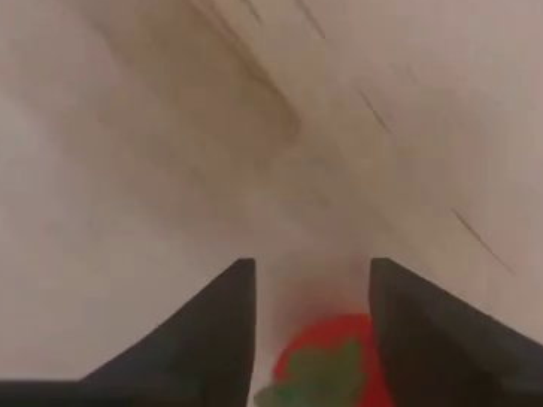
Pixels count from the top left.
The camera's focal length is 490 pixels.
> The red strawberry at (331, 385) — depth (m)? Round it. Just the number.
0.12
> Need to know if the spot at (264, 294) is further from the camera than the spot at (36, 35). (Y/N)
Y
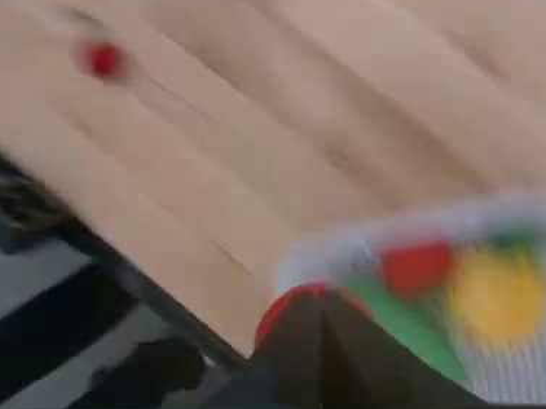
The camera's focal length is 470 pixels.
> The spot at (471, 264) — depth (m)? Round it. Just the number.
0.24
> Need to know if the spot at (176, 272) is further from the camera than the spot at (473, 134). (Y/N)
Y
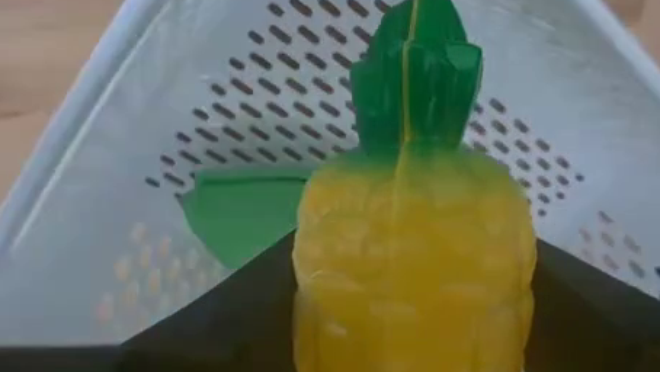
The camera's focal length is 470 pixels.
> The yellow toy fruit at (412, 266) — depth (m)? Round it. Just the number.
0.07
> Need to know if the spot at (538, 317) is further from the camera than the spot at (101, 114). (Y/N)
N
